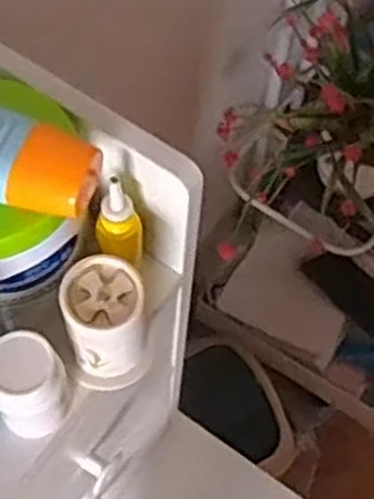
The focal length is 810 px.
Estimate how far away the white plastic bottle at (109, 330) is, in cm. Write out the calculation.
Edge pixels: (100, 254), (106, 390)
Physical size ≈ 6.8 cm
Size in the image = √((106 - 100)² + (390 - 254)²) = 136 px
Depth = focal length · physical size / size in the image = 810 · 6.8 / 136 = 40.5 cm
